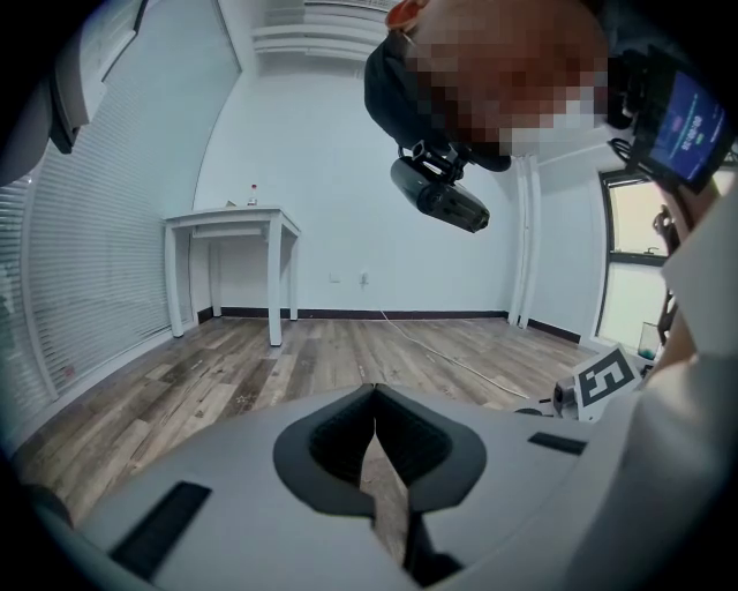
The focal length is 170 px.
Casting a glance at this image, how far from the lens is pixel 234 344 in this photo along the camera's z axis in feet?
2.724

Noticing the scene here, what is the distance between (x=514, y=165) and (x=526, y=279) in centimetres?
151.1

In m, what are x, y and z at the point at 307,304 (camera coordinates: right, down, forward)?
(-0.554, 0.067, 1.429)

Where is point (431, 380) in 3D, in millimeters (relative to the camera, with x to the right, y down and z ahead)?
(262, 371, 704)

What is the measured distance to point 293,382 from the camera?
61.4 cm

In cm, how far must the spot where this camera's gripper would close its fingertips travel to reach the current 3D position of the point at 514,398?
81.0

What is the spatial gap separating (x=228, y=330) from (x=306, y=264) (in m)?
0.767

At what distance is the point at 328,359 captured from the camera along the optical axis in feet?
2.703

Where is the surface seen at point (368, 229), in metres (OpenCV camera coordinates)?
(-0.034, -0.575, 1.433)

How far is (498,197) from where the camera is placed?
5.515 ft

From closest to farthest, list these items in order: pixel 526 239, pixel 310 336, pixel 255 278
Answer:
pixel 310 336
pixel 255 278
pixel 526 239

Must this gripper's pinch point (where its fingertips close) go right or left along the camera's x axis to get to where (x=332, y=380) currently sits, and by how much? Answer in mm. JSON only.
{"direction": "left", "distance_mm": 171}

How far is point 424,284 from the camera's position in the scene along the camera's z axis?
1.637 meters

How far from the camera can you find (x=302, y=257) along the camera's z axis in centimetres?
135.6

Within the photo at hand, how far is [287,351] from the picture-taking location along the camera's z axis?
2.786ft

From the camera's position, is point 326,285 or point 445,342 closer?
point 445,342

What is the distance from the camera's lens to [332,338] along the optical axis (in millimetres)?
1073

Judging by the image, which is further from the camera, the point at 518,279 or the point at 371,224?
the point at 518,279

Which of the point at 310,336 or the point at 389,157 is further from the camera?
the point at 389,157

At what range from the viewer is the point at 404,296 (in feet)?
5.282

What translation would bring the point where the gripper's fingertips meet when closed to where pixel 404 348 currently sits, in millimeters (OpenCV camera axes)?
(184, 260, 910)

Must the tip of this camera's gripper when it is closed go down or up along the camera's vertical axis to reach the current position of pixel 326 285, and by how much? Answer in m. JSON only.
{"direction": "up", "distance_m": 0.143}

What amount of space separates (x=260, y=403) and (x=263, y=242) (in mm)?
1241

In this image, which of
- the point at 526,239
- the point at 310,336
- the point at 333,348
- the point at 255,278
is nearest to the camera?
the point at 333,348

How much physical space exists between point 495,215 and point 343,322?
2.082 metres

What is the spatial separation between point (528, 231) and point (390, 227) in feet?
5.072

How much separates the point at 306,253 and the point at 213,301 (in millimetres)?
935
